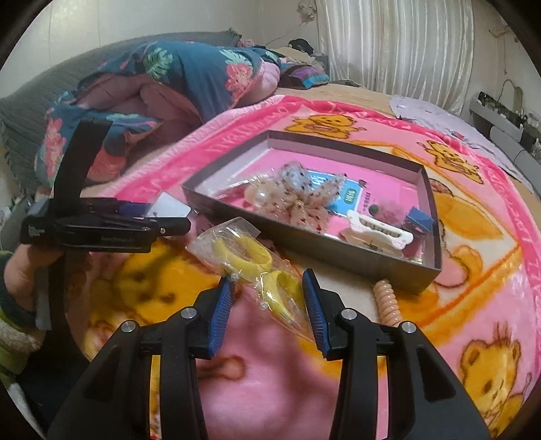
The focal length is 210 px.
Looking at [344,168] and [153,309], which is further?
[344,168]

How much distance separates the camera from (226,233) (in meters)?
0.132

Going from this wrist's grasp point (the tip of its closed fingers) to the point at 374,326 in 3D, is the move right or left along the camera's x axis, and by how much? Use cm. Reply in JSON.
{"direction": "right", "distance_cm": 4.1}

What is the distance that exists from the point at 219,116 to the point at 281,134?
244mm

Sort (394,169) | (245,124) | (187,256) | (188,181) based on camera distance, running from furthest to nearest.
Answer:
(245,124) > (394,169) > (188,181) > (187,256)

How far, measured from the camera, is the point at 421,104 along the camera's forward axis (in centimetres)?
97.6

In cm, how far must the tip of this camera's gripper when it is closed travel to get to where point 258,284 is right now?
1.7

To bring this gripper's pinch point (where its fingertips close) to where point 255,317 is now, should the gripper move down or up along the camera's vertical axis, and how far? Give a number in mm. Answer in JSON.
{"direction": "down", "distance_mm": 39}

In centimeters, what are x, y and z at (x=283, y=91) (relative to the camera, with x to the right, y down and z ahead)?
(8.9, -76.4, 103.2)

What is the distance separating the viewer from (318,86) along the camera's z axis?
1170 millimetres

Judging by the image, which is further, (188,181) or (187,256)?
(188,181)

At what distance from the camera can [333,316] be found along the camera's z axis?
77 mm

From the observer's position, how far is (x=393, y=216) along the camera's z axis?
0.627 feet

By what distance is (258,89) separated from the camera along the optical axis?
0.700 meters

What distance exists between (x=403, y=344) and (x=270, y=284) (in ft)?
0.253

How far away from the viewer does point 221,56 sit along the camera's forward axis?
46.1cm

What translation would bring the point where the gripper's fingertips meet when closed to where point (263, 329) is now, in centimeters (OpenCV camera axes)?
(-0.5, 4.7, 1.7)

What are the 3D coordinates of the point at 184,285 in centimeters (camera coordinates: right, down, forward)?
(-8.0, 6.0, 18.1)

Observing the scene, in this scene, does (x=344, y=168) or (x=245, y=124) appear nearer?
(x=344, y=168)

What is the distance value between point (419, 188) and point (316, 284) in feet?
0.932

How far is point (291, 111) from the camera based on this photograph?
1.973ft

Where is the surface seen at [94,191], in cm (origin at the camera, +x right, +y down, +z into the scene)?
(-43.1, -7.7, 37.4)

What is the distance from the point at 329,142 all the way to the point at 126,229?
0.335 metres

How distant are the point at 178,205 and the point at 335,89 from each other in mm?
1325

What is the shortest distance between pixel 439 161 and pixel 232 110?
57.9cm

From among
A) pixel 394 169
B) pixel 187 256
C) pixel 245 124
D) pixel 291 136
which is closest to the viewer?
pixel 187 256

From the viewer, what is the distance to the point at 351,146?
1.060 ft
